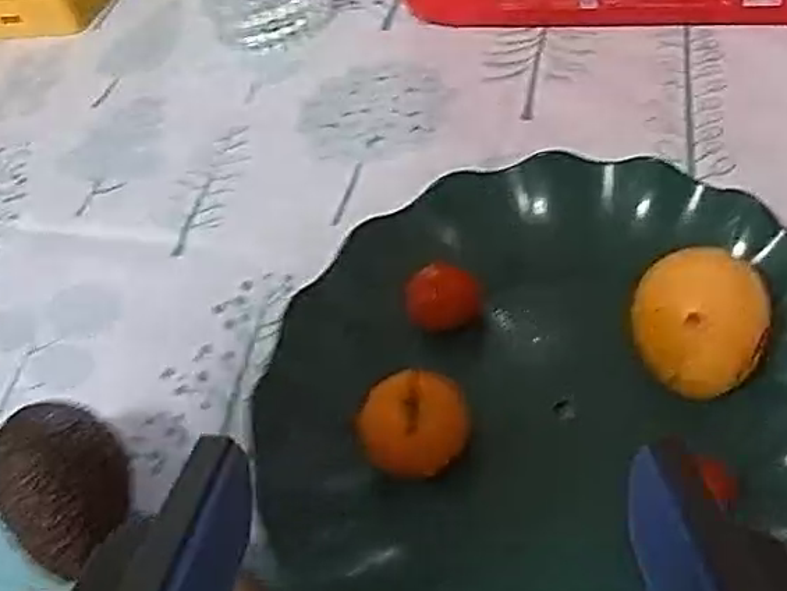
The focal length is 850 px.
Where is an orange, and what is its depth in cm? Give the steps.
Location: (417, 414)
Edges: (373, 464), (454, 383)
Size in pixels = sqrt((454 - 373)^2 + (464 - 383)^2) = 115 px
True size ≈ 4.2 cm
Depth = focal length * true size / size in pixels = 850 * 4.2 / 115 = 31.0 cm
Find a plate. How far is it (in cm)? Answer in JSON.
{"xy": [486, 584], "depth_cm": 28.7}
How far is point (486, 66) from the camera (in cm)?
48.1
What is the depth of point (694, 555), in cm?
8.5
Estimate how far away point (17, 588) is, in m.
0.31
